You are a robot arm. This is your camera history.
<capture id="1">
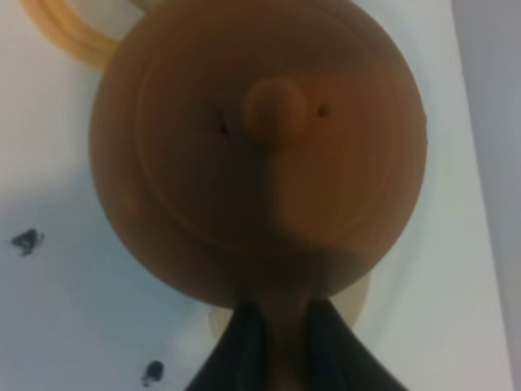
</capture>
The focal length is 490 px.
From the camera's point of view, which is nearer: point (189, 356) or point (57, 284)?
point (57, 284)
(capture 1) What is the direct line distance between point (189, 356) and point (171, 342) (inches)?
0.5
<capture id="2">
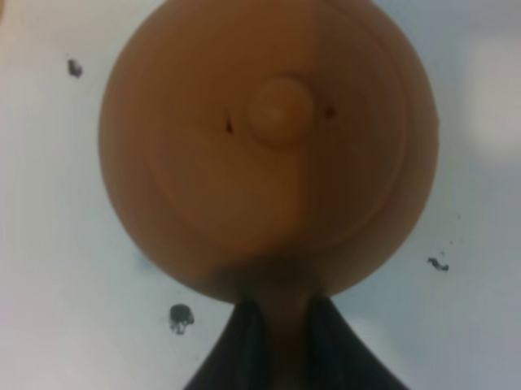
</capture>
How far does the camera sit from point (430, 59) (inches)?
8.4
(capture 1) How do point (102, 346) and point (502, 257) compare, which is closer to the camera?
point (102, 346)
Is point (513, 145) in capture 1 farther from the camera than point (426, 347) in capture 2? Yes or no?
Yes.
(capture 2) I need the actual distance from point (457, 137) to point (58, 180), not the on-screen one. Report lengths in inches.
6.6
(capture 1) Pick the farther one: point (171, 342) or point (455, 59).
point (455, 59)
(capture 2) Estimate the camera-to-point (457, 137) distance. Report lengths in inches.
8.4
